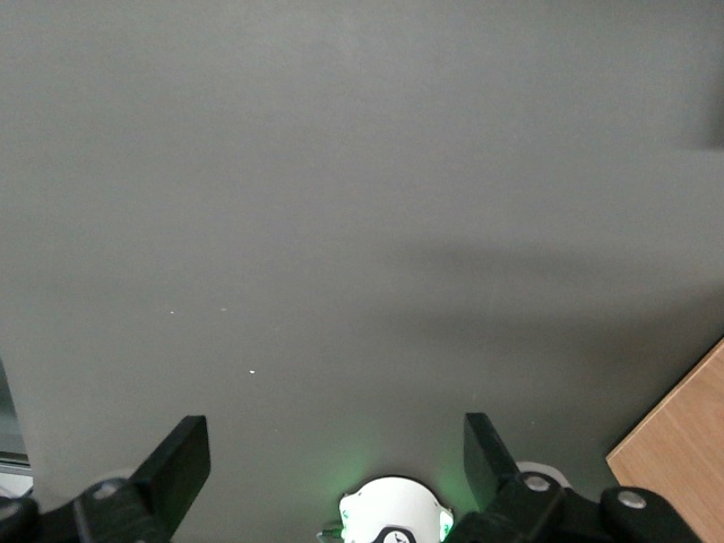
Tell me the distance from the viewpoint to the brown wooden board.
~552 mm
